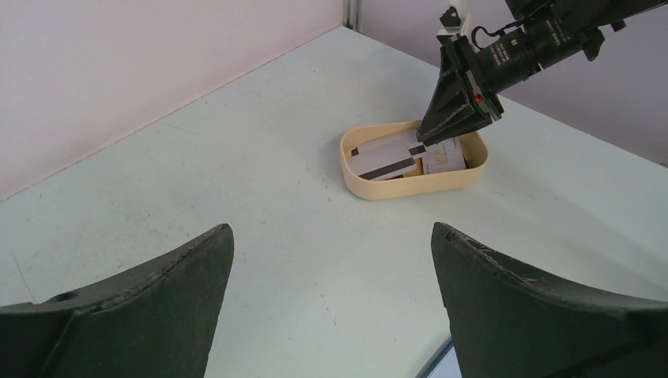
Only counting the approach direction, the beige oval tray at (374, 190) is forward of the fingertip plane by 7.2 inches.
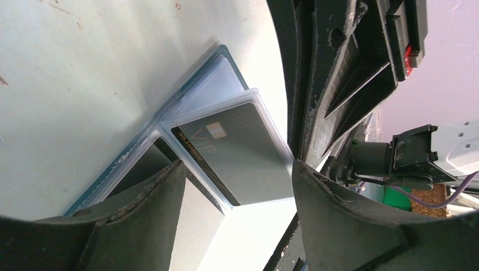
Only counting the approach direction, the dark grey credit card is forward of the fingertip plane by 0.3 inches.
